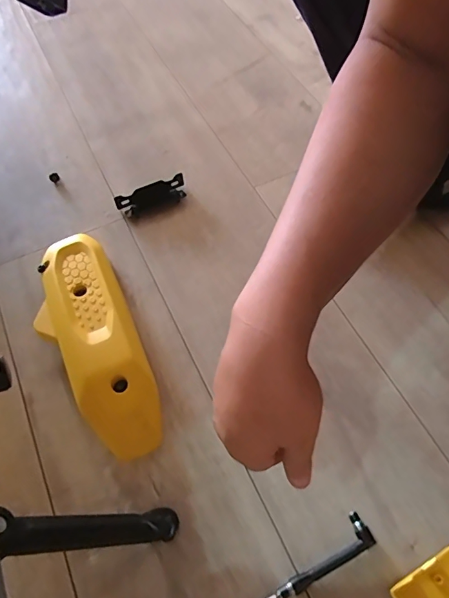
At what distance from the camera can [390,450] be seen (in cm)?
47.1

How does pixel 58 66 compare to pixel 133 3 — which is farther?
pixel 133 3

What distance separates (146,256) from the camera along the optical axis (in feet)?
2.009

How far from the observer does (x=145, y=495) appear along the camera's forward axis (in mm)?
458

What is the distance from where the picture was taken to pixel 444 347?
1.761 ft

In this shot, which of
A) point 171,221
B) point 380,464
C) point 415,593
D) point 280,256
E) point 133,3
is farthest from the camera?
point 133,3

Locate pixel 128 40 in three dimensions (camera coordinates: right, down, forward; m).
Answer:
(-0.197, -0.528, 0.886)

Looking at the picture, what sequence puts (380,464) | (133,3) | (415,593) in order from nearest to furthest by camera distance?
(415,593) → (380,464) → (133,3)

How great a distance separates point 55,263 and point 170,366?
0.675 feet

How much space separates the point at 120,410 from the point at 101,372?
4.6 centimetres

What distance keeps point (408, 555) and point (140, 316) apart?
0.396 meters

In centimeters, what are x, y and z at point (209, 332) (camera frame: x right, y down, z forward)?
(-1.9, 4.1, 54.1)

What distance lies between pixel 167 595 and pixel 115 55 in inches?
35.19

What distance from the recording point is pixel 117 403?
473 millimetres

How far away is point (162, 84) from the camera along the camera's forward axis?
80.7 cm

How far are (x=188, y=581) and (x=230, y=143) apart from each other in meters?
0.626

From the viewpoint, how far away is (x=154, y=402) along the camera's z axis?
48.6 cm

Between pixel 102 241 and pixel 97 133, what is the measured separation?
23.2cm

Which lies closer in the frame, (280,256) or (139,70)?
(280,256)

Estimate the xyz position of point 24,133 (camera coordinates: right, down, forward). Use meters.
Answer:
(-0.342, -0.283, 0.742)

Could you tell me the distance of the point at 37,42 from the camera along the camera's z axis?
89.6 centimetres

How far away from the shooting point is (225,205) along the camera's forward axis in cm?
66.1
